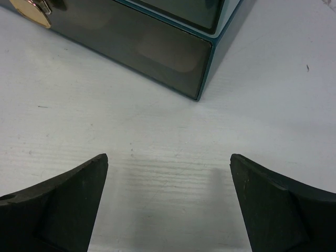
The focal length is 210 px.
For my depth test, please say which of the spot at (46, 47) and the spot at (206, 233) is the farther object. Reply in plain English.
Looking at the spot at (46, 47) and the spot at (206, 233), the one further back is the spot at (46, 47).
Q: distance between the spot at (174, 60) and the gold handle at (32, 13)? Round it. Reply in plain English.
Measured in 3D, the distance from the spot at (174, 60) to the gold handle at (32, 13) is 5 inches.
Is the gold handle at (32, 13) located more distant from the camera compared to the spot at (257, 233)? Write 1 for yes and 0 for no.
1
How far does the spot at (122, 209) lie from the point of view of this shot? Round it. Reply in plain English.
In camera coordinates, the spot at (122, 209) has a depth of 7 inches.
